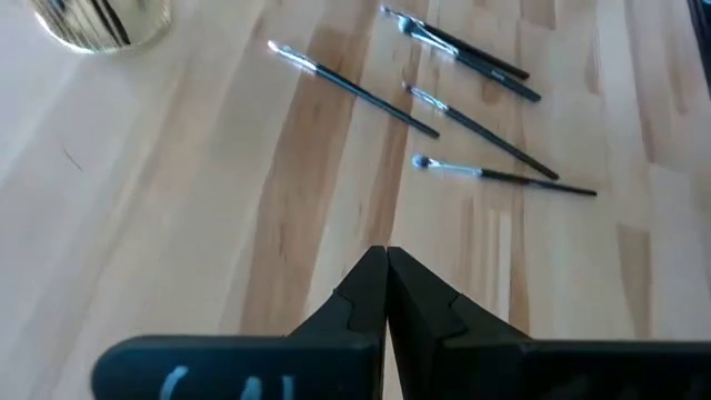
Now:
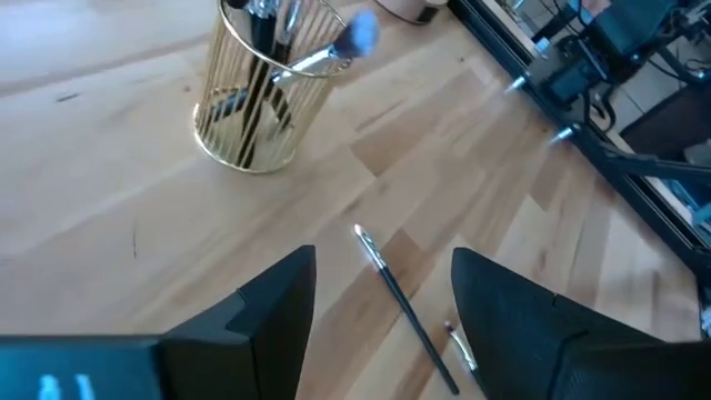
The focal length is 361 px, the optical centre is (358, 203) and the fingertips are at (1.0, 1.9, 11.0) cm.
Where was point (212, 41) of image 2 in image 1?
out of view
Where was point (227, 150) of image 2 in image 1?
[97, 37]
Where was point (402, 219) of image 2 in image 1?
[315, 17]
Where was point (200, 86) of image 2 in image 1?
out of view
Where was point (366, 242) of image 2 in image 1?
[288, 54]
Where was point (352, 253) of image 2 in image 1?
[280, 68]
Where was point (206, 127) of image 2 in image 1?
[59, 26]
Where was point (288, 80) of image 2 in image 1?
out of view
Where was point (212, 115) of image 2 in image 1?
[57, 8]
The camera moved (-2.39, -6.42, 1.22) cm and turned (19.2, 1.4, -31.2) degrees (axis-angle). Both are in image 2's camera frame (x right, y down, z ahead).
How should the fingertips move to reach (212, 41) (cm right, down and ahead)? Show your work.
Match in image 1: out of view, so can't triangulate
Estimated depth ≈ 19.9 cm
Right of the camera = (x - centre x) · depth / focal length = (212 - 358) · 19.9 / 361 = -8.0 cm
Down from the camera = (y - centre y) · depth / focal length = (41 - 203) · 19.9 / 361 = -8.9 cm
Offset = (right, down, depth) - fingertips = (-8.0, -8.9, 19.9) - (1.0, 1.9, 11.0) = (-9.0, -10.8, 8.9) cm
If I closed now, would that point be between the fingertips? no
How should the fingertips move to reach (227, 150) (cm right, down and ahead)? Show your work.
Match in image 1: (97, 37)
Lens distortion: small
Without the rotation = (97, 37) rotated by (-19.2, -1.4, 31.2) degrees = (200, 66)
Parallax in y = 66 - 150 = -84 px
Pixels from centre = 66 - 203 = -137 px
Depth = (focal length · move down - pixels from centre · move ahead) / parallax = (361 · (-6.42) - (-137) · 1.22) / (-84) = (-2317.62 - (-167.14)) / (-84) = -2150.48 / (-84) = 25.6 cm
Right of the camera = (x - centre x) · depth / focal length = (227 - 358) · 25.6 / 361 = -9.3 cm
Down from the camera = (y - centre y) · depth / focal length = (150 - 203) · 25.6 / 361 = -3.8 cm
Offset = (right, down, depth) - fingertips = (-9.3, -3.8, 25.6) - (1.0, 1.9, 11.0) = (-10.3, -5.7, 14.6) cm
If I closed now, would that point be between the fingertips? no
